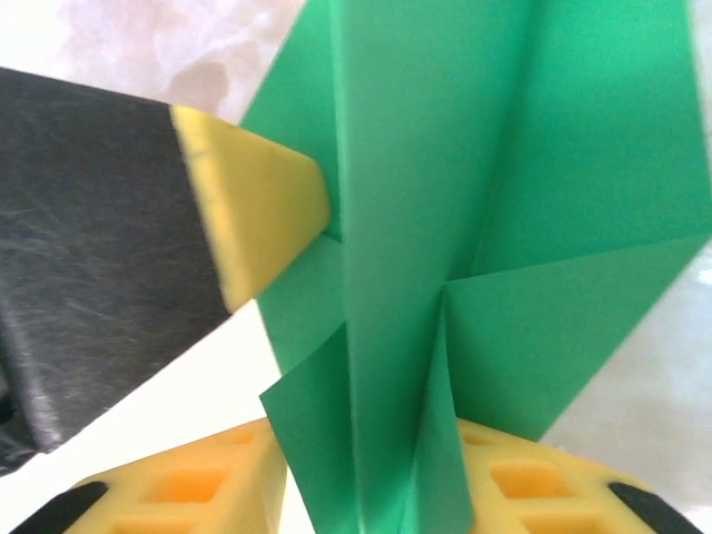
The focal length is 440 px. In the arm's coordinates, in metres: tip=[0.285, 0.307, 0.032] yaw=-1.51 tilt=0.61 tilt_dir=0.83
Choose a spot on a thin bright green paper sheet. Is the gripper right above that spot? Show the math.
Thin bright green paper sheet: pixel (507, 147)
Spot straight below the gripper: (359, 437)
Error right in the picture ≈ 0.028 m
Error up in the picture ≈ 0.063 m
Picture right, in the arm's axes = (cos(yaw), sin(yaw)) = (cos(-1.51), sin(-1.51)) = (0.061, -0.998)
Picture up, in the arm's axes = (-sin(yaw), cos(yaw)) = (0.998, 0.061)
Move = error right × picture right + error up × picture up = 0.028 × (0.061, -0.998) + 0.063 × (0.998, 0.061) = (0.065, -0.024) m
New position = tip + move = (0.285, 0.307) + (0.065, -0.024) = (0.350, 0.283) m
Distance to move = √(0.065² + (-0.024)²) = 0.069 m
Lined up (within 0.02 m)? 0.069 ≥ 0.02, so no
